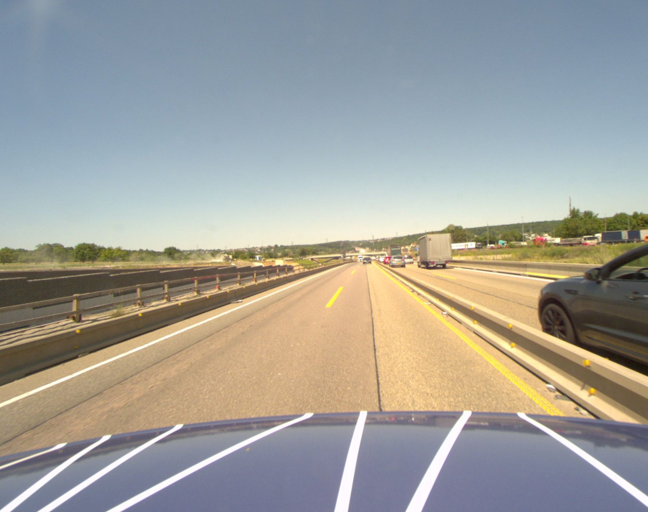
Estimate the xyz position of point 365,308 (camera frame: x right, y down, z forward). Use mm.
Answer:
(1315, 1638, 9351)

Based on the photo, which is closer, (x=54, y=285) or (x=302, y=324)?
(x=302, y=324)

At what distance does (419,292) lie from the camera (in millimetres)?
11421

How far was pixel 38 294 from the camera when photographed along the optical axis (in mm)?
37362

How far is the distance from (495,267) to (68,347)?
2171 cm

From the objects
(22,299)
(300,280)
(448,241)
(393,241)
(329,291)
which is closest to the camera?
(329,291)

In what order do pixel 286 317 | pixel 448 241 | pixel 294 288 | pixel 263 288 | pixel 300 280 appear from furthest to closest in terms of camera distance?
1. pixel 448 241
2. pixel 300 280
3. pixel 294 288
4. pixel 263 288
5. pixel 286 317

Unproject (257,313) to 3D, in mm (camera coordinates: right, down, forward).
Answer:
(-1929, 1761, 9677)

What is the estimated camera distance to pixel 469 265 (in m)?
25.4

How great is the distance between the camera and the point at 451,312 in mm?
7042

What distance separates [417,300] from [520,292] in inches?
169

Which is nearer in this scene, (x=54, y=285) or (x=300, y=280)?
(x=300, y=280)

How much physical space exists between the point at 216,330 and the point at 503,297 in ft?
30.0

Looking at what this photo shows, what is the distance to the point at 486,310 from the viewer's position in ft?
26.0

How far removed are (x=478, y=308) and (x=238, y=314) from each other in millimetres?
7268

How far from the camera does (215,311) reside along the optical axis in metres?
10.9

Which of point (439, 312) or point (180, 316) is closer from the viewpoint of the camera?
point (439, 312)

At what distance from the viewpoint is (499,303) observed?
29.6 feet

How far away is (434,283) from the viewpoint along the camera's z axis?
631 inches

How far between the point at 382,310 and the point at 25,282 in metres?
42.2

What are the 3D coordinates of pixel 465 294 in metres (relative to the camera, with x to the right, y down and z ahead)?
(5.51, 1.51, 11.25)

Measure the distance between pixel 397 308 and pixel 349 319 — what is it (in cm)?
190

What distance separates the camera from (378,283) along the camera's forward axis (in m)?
17.3
